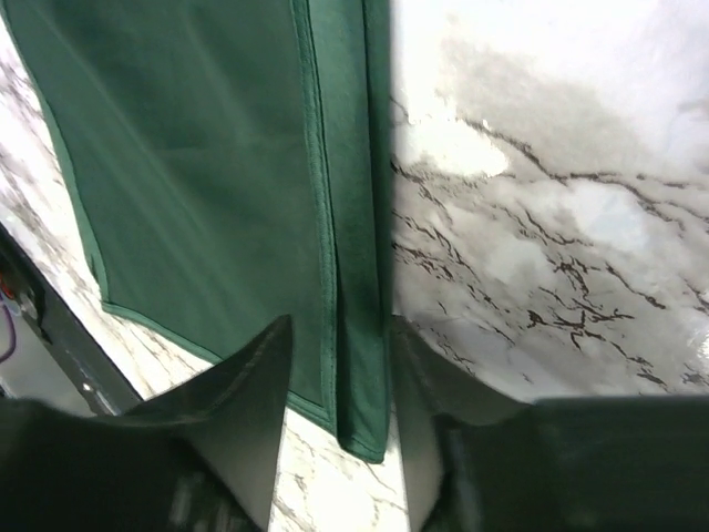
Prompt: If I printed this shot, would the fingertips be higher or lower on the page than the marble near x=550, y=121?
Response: Lower.

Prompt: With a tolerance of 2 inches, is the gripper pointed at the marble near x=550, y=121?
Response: No.

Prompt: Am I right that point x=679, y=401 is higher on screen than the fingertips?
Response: No.

